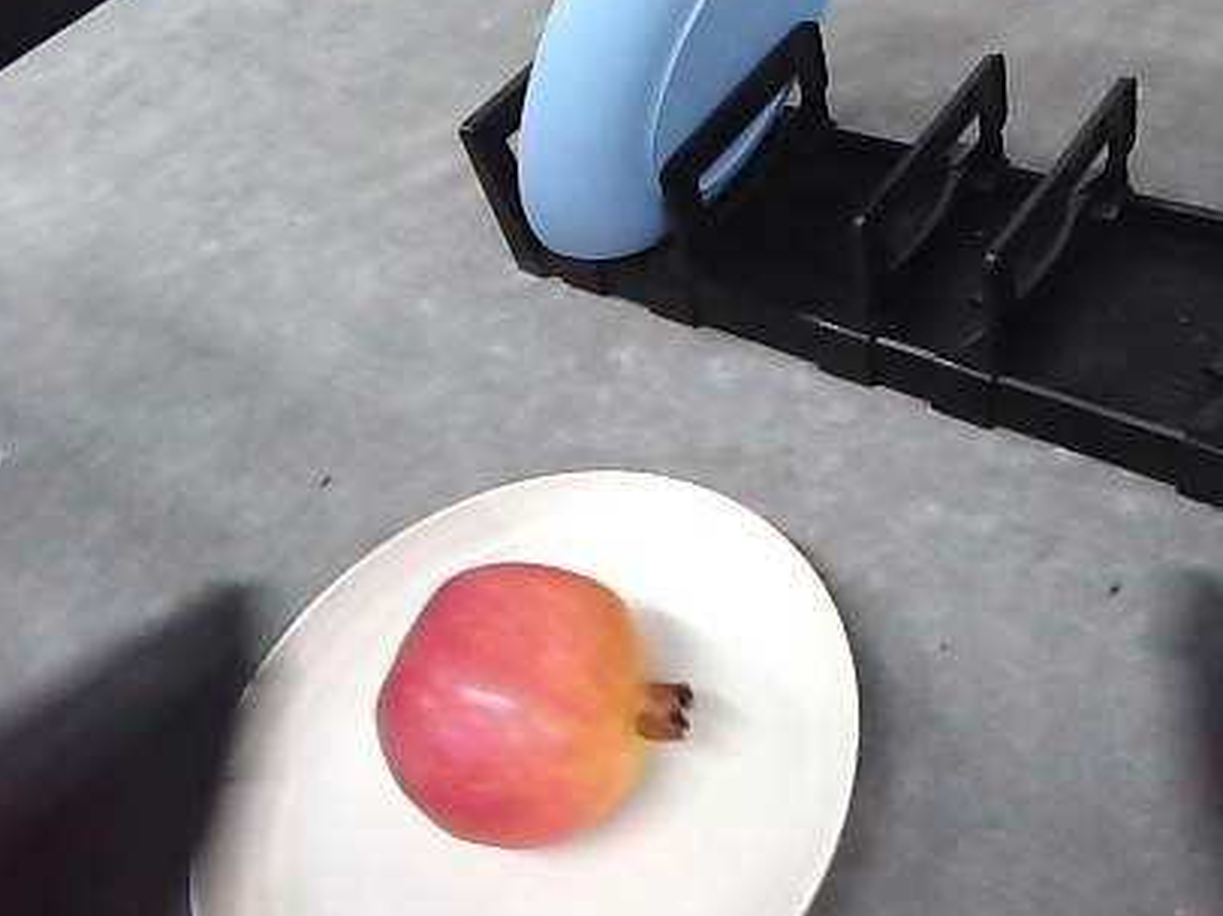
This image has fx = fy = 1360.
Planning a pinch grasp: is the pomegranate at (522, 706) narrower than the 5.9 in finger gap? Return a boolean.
True
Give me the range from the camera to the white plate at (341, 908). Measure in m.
About 0.395 m
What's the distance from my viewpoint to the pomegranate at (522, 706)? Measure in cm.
About 37.1 cm
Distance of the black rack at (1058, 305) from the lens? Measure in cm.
About 50.3 cm
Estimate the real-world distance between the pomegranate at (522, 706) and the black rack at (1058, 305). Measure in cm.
About 24.7 cm
